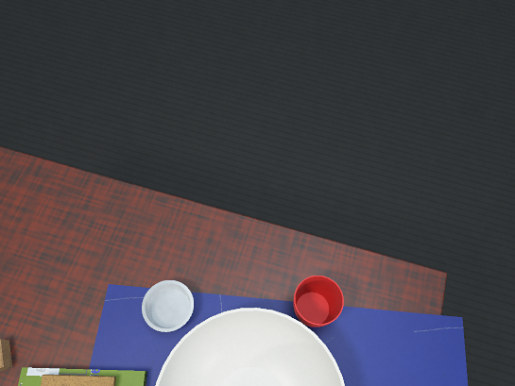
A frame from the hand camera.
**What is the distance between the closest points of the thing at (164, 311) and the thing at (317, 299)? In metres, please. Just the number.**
0.117

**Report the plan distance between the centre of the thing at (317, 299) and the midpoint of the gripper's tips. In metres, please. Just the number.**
0.114

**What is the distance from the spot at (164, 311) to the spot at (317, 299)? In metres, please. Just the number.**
0.186

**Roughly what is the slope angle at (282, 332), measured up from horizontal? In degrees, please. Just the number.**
56

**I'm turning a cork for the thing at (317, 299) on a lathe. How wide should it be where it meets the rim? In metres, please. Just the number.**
0.052

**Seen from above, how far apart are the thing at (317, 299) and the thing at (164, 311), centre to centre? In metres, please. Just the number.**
0.172

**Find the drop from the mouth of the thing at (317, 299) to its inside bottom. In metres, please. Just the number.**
0.059

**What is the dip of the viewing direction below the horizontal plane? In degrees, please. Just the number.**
65

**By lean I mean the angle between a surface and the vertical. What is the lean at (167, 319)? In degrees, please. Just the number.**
90

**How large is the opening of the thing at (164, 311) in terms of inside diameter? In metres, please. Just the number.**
0.053

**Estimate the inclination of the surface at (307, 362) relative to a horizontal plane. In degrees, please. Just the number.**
48

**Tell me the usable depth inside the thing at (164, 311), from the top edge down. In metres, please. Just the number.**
0.018

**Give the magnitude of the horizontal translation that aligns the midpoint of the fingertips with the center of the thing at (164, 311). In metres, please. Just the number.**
0.147

